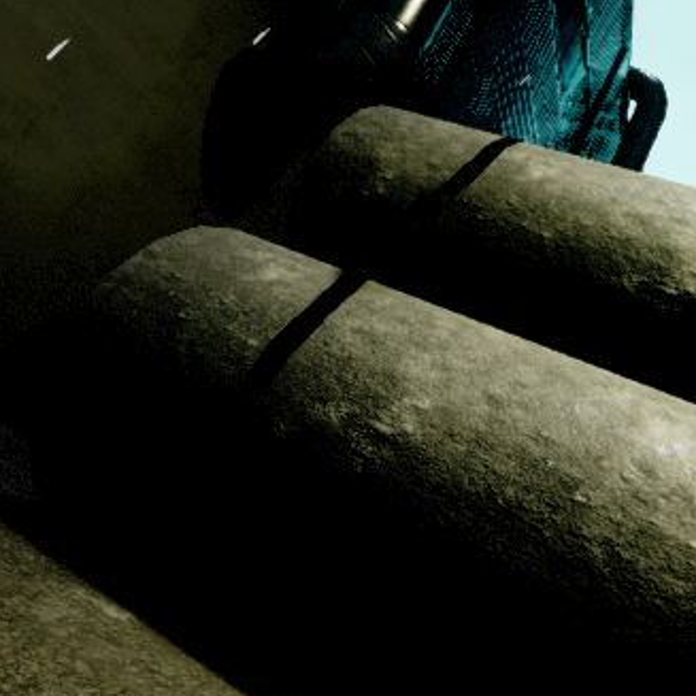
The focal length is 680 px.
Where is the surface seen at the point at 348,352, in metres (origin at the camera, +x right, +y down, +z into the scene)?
(0.02, 0.01, 3.22)

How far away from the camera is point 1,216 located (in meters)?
5.50

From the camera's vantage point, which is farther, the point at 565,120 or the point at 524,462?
the point at 565,120

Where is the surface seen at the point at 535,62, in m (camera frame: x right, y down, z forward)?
(3.92, -5.97, 13.42)

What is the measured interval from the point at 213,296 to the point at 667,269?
2.52 m

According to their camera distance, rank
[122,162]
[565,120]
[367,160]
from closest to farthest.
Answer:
[367,160]
[122,162]
[565,120]

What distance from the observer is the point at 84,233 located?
6.17m

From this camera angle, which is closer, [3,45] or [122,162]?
[3,45]

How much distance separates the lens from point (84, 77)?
5573mm

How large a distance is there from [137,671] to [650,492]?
1954mm

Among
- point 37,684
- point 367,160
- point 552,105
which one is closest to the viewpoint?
point 37,684

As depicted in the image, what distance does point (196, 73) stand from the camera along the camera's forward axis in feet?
21.2

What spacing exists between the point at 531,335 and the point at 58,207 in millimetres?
4074

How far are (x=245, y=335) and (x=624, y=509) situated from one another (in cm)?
187

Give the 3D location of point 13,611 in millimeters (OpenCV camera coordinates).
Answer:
(-1114, 882, 2535)

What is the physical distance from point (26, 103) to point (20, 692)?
4531mm

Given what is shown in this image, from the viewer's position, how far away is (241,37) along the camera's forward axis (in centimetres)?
673

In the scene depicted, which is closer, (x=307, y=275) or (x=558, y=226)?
(x=307, y=275)

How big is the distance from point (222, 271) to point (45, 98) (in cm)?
279

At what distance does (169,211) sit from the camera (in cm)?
687

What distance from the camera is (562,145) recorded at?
1713cm

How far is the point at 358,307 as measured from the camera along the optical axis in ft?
11.4

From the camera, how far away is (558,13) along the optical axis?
13861 mm
